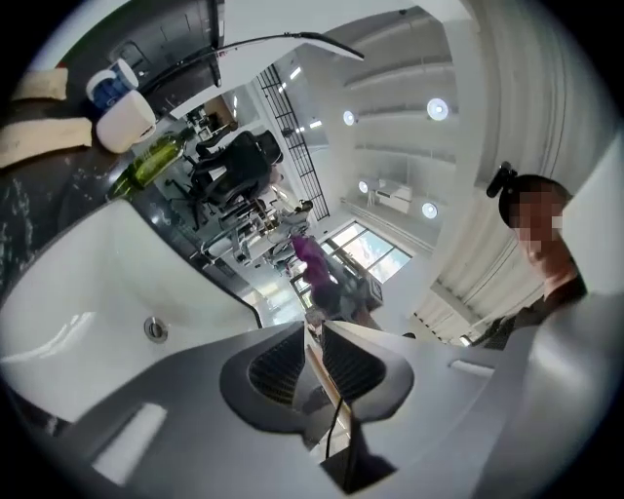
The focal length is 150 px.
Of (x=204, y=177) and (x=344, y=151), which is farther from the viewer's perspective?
(x=344, y=151)

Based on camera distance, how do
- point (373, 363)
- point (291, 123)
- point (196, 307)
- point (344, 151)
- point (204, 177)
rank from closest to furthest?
1. point (373, 363)
2. point (196, 307)
3. point (204, 177)
4. point (291, 123)
5. point (344, 151)

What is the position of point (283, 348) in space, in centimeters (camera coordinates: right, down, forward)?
(-1.7, 6.2, 8.2)

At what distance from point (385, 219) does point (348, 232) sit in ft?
5.339

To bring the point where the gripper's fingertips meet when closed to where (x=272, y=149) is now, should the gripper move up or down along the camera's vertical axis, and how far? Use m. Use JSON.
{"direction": "up", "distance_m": 0.969}

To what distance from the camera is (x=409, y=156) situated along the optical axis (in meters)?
3.691

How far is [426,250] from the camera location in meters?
4.075

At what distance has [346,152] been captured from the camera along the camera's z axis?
5198 mm

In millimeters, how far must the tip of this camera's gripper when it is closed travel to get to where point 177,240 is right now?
333

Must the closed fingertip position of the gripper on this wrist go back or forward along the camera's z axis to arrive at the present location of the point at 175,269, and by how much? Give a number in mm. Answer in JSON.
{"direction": "forward", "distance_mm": 138}

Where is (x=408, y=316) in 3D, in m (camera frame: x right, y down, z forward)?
(2.628, 1.810, 3.395)

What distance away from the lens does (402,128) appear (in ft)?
10.773

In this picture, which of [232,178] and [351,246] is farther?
[351,246]

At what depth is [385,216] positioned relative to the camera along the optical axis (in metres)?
5.215

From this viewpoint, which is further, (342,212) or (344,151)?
(342,212)

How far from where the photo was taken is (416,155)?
3491mm

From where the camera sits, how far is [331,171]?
5652 millimetres

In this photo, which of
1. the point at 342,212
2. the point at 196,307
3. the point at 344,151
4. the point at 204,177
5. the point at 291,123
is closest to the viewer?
the point at 196,307

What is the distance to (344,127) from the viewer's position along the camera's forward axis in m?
4.435

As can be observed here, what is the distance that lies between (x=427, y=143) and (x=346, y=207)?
13.770ft

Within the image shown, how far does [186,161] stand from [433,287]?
4842 mm

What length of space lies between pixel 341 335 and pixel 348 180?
7060 mm

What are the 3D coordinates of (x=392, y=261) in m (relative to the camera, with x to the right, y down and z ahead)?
(2.817, 0.415, 4.738)

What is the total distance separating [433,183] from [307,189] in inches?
178.73

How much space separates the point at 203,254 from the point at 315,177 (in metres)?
6.127

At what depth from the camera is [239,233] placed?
32.5 centimetres

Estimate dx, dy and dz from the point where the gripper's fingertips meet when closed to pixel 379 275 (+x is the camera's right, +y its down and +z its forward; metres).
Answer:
(2.282, 0.803, 4.526)
